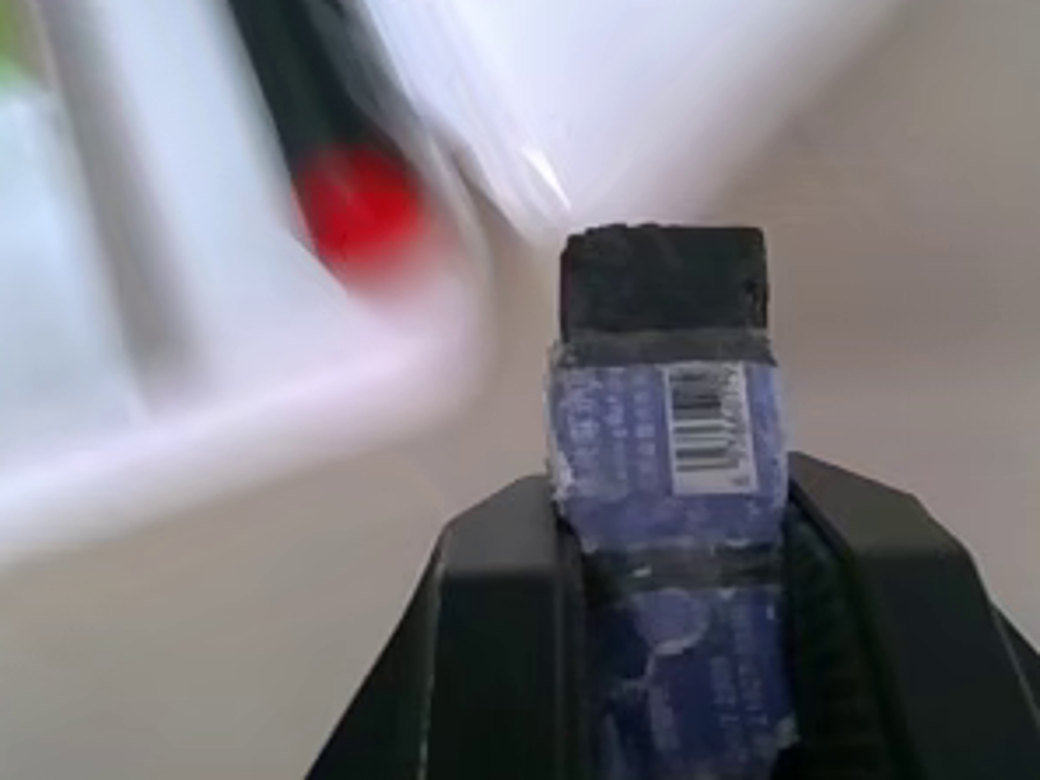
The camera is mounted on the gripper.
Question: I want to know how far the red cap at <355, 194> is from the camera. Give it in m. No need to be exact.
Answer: I'd say 0.19 m.

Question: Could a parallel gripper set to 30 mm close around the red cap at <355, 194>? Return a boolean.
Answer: True

